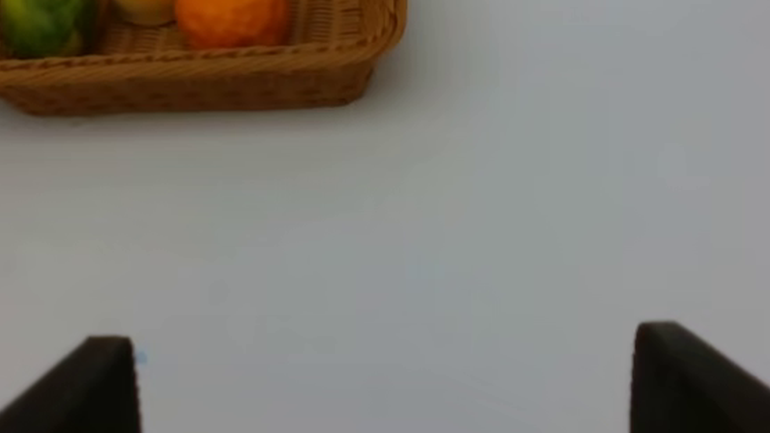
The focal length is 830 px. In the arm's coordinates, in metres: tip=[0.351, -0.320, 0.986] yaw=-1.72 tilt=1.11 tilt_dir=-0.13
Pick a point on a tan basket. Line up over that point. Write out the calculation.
Tan basket: pixel (370, 31)
Going straight down, the gripper lands: below the image
Error right in the image ≈ -0.002 m
Error up in the image ≈ 0.363 m
Image right, in the arm's axes = (cos(yaw), sin(yaw)) = (cos(-1.72), sin(-1.72)) = (-0.149, -0.989)
Image up, in the arm's axes = (-sin(yaw), cos(yaw)) = (0.989, -0.149)
Move = error right × image right + error up × image up = -0.002 × (-0.149, -0.989) + 0.363 × (0.989, -0.149) = (0.359, -0.052) m
New position = tip + move = (0.351, -0.320) + (0.359, -0.052) = (0.710, -0.372) m
Distance to move = √(0.359² + (-0.052)²) = 0.363 m
Lined up before moving (within 0.02 m)? 0.363 ≥ 0.02, so no
